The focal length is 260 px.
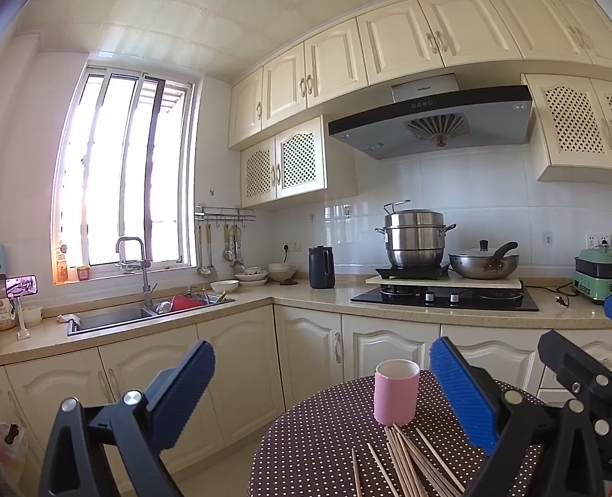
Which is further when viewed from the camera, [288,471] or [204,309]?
[204,309]

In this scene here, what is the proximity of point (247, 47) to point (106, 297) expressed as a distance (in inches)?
68.77

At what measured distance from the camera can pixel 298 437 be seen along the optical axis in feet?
1.247

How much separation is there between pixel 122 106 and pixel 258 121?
3.148 ft

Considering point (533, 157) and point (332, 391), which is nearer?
point (332, 391)

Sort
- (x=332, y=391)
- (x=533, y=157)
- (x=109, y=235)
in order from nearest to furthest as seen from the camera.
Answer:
(x=332, y=391), (x=533, y=157), (x=109, y=235)

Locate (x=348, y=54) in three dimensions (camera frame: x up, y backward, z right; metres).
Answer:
(1.029, -1.094, 0.201)

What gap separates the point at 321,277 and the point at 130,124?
1560 millimetres

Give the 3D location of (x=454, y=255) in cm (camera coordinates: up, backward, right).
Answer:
(-1.9, -94.2, 59.5)

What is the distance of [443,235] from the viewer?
103.5cm

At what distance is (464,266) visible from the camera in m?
0.887

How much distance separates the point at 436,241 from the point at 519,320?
1.669ft

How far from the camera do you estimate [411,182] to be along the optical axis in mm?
1386

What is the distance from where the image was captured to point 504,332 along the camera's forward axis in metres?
0.628

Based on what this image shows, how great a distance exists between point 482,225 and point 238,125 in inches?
65.93

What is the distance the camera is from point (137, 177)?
136.1 centimetres

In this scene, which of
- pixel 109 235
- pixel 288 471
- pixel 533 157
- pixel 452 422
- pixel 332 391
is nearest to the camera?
pixel 288 471

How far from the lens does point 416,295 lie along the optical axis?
3.402 feet

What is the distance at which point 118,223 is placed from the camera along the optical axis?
1.260 meters

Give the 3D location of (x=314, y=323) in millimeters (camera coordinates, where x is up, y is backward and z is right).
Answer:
(-332, -1130, 38)

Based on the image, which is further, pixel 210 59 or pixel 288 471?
pixel 210 59

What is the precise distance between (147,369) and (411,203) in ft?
4.966

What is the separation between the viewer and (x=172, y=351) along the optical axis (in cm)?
86.3
